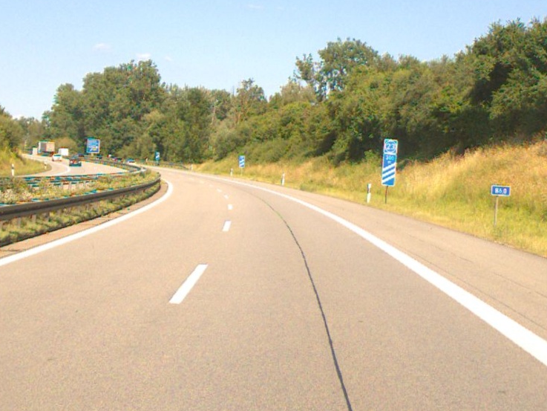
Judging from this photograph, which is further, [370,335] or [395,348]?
[370,335]

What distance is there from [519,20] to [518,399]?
184 feet

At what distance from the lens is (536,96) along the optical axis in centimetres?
5666

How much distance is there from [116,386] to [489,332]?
4247mm

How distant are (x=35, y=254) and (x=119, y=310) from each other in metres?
9.84

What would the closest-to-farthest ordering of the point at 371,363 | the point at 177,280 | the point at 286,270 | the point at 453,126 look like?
the point at 371,363 → the point at 177,280 → the point at 286,270 → the point at 453,126

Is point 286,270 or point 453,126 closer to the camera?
point 286,270

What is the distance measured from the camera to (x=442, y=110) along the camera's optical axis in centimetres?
6991

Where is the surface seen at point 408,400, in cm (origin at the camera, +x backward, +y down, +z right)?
(-822, 127, 92)

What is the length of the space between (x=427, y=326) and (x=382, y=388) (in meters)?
3.44

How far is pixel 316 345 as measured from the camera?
1083cm

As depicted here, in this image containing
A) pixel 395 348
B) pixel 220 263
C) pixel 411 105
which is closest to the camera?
pixel 395 348

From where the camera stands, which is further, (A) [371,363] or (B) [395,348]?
(B) [395,348]

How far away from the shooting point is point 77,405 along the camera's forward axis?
8131mm

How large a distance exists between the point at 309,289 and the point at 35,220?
1589cm

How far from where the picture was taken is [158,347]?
10843 millimetres

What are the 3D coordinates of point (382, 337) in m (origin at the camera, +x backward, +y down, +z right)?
(-11.36, 1.19, 1.03)

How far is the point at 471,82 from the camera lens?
76.2 meters

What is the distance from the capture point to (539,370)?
940 centimetres

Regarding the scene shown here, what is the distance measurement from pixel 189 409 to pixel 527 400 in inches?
90.3

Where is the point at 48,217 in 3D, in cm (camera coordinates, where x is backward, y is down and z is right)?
(-3333, 30, -618)

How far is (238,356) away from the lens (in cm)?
1027

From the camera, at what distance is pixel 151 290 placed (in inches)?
630
